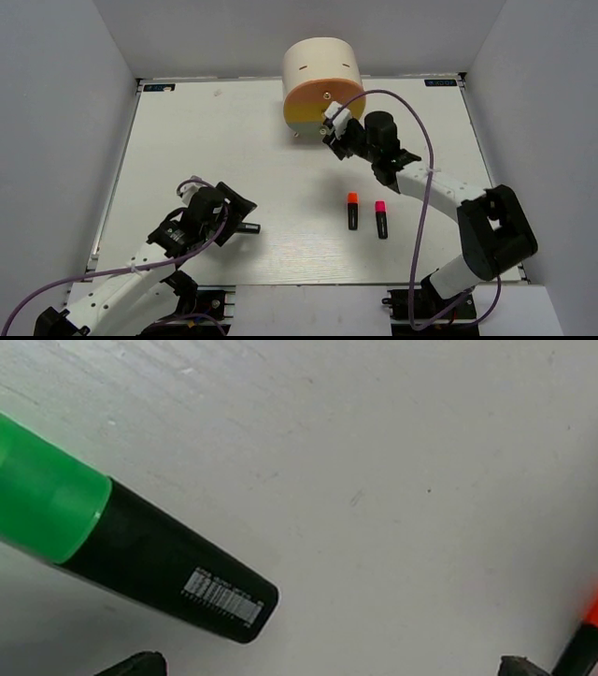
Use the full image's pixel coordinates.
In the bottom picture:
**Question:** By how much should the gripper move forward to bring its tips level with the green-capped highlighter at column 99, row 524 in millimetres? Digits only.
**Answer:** 35

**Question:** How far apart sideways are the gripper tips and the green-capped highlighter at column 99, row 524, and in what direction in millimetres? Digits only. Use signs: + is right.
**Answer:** -61

